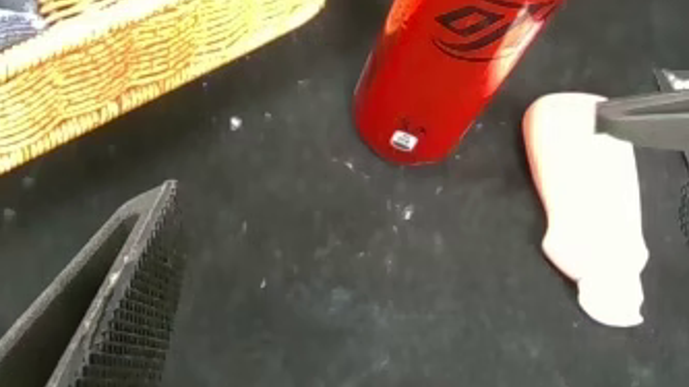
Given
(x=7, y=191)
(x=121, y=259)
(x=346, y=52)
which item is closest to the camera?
(x=121, y=259)

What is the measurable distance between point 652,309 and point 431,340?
0.119 metres

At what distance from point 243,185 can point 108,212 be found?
0.057 m

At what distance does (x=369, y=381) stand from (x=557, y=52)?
8.60 inches

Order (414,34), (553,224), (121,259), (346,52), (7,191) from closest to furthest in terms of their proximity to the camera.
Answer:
(121,259) → (414,34) → (7,191) → (553,224) → (346,52)

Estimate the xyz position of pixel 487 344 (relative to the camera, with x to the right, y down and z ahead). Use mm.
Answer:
(64, 67, 292)

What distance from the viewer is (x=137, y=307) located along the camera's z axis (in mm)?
96

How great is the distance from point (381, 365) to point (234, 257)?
0.252 feet

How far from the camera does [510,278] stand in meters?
0.309

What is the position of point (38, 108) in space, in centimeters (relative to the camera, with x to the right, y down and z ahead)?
(-11.6, -3.2, 26.1)

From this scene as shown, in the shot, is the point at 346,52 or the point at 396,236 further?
the point at 346,52

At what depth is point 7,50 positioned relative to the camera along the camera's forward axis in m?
0.227

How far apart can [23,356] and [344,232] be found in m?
0.221

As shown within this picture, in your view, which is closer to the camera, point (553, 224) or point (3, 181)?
point (3, 181)

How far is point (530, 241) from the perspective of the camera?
1.051 feet

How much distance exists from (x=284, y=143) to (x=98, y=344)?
233 millimetres

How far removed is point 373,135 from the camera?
12.24 inches

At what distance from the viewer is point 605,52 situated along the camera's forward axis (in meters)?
0.385

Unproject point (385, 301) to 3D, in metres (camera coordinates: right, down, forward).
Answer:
(0.018, 0.047, 0.291)

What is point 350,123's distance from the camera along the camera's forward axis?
12.81 inches

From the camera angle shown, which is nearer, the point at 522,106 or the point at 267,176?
the point at 267,176

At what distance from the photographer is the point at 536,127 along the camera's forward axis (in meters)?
0.325

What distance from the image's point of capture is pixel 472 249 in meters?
0.311
